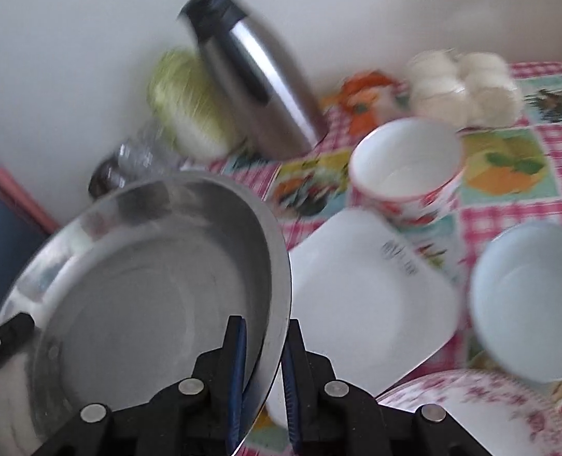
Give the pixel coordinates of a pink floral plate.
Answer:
(502, 434)

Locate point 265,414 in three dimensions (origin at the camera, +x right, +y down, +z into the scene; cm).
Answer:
(-1.1, 15.9, 23.9)

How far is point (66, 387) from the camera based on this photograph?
16.0 cm

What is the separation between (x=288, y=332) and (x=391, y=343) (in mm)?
151

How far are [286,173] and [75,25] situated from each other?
2.074 feet

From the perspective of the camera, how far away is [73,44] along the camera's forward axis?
0.56 metres

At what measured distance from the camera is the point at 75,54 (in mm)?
584

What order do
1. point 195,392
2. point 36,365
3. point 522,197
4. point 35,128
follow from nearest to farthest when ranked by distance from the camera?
point 195,392
point 36,365
point 522,197
point 35,128

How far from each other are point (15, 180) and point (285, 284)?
163.6cm

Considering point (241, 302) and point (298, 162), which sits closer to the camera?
point (241, 302)

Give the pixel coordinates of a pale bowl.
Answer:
(538,303)

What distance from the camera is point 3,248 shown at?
97.8 centimetres

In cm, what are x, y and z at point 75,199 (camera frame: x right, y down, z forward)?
(-84.4, -12.8, 112.2)

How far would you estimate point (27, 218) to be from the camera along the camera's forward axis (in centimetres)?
115.1

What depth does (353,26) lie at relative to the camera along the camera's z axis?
453 millimetres

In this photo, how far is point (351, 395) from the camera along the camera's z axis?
0.242 feet

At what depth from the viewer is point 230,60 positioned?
32.1 cm

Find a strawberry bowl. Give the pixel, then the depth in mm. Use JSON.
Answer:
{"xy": [409, 168], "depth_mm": 335}

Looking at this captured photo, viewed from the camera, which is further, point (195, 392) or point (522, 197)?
point (522, 197)

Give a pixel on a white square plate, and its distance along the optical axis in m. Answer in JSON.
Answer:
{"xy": [362, 303], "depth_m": 0.263}

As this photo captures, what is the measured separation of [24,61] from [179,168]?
646 mm
